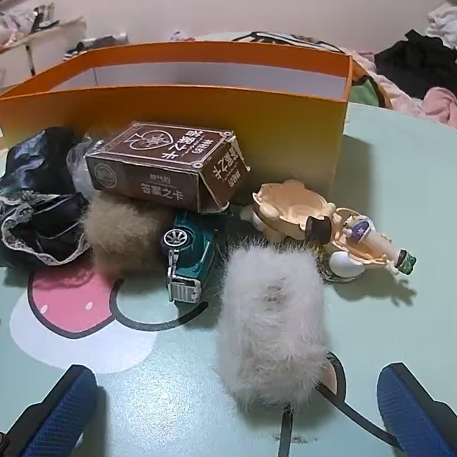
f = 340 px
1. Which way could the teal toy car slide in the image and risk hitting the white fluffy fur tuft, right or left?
right
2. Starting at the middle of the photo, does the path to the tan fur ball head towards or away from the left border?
towards
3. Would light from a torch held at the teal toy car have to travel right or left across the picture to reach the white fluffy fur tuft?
right
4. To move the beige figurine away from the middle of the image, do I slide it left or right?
right
